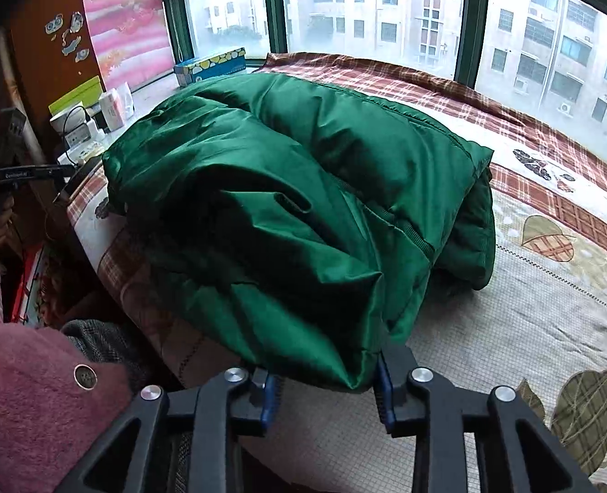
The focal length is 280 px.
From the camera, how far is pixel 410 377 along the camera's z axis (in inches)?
2.90

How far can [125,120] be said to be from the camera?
0.65m

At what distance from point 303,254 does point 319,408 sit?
0.13 m

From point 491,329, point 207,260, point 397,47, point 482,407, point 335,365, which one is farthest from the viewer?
point 397,47

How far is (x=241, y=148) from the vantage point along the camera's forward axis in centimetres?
11.9

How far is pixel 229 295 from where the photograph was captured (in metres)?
0.11

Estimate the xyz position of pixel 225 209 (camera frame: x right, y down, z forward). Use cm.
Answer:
(-3.1, -1.5, 10.8)

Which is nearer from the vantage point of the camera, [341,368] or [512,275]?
[341,368]

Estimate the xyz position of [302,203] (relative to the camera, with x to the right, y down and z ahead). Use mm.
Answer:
(0, -17, 112)

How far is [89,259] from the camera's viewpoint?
291 mm

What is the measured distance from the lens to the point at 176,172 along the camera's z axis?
12.1 cm

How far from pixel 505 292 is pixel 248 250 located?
0.780 feet

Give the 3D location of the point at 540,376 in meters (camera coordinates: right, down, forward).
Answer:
(0.196, 0.111, 0.152)

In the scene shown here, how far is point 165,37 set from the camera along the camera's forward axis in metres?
0.89

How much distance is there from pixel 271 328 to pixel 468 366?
172 millimetres

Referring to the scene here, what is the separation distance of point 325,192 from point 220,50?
1.03 meters

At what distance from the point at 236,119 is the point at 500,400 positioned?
168 millimetres

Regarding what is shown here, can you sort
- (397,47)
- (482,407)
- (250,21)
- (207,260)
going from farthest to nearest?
(250,21) > (397,47) > (207,260) > (482,407)

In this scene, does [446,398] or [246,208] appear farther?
[246,208]

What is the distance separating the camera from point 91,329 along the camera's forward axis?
0.927 ft

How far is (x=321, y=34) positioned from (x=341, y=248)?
0.84 metres

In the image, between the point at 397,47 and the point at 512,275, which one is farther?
the point at 397,47

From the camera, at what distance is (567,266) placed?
21.4cm
